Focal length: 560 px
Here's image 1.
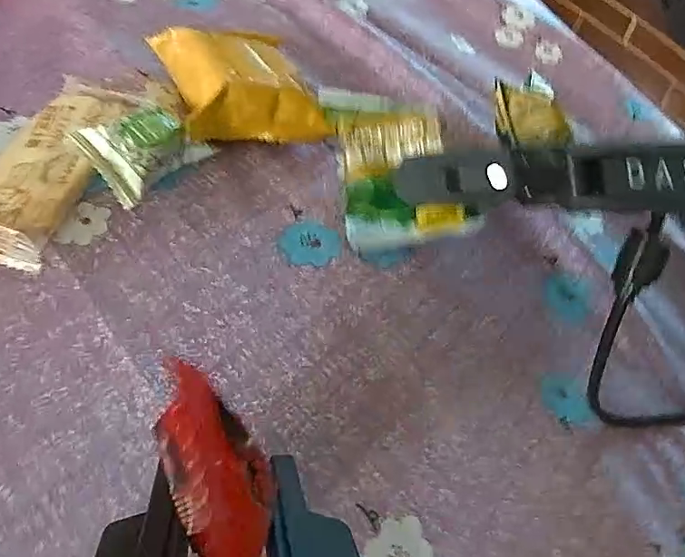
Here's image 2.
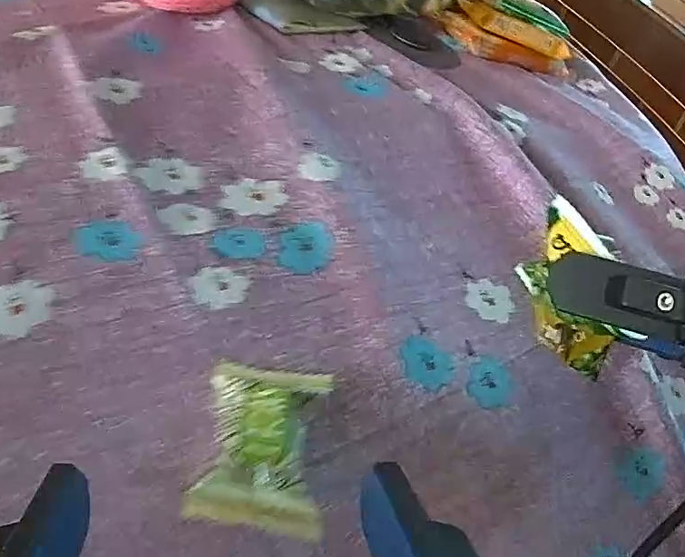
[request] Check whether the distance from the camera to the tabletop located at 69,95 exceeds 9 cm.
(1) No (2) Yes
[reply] 2
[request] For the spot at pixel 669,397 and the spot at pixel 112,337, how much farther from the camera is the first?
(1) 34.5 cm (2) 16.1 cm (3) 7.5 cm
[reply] 3
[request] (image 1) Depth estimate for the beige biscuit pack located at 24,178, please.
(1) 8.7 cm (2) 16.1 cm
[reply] 2
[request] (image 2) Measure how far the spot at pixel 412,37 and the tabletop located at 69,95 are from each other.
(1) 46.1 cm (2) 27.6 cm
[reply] 2
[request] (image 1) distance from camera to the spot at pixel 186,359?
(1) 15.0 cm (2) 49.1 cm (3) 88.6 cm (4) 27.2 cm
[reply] 1
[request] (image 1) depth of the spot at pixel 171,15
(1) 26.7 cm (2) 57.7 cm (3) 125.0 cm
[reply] 1
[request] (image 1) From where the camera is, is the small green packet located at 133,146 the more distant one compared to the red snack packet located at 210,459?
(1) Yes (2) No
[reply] 1
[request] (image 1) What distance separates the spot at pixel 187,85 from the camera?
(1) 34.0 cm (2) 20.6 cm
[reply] 2
